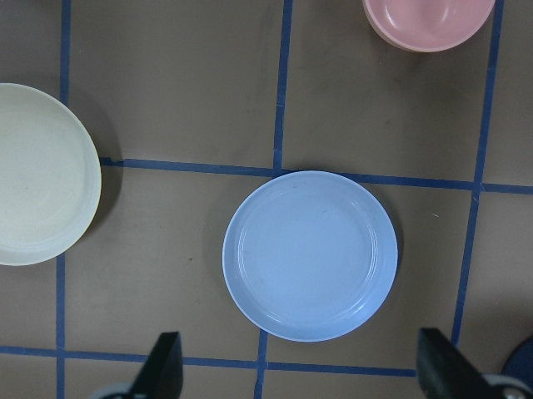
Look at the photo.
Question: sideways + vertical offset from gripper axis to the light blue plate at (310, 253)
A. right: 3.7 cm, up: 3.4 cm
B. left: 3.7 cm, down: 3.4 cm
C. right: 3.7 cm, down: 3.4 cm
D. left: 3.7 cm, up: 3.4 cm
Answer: C.

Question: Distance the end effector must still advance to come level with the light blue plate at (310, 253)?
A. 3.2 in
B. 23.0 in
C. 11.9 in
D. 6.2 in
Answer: C.

